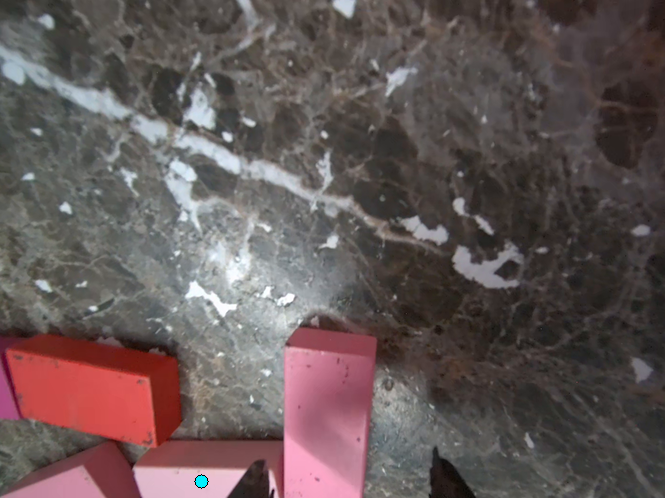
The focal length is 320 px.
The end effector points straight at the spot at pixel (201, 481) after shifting 0.056m to the left and 0.027m down.
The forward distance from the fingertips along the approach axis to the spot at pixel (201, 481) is 0.016m.
